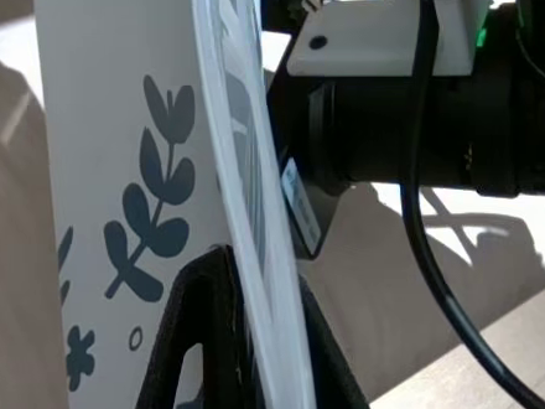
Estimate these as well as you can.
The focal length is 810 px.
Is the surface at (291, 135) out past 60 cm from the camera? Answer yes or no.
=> no
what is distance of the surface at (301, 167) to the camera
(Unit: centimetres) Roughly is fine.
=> about 28 cm
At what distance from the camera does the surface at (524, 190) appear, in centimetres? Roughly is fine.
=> about 27 cm
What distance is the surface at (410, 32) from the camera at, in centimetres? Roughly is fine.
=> about 26 cm
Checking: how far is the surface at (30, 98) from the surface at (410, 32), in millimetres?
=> about 156 mm
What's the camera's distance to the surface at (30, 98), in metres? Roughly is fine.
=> about 0.33 m
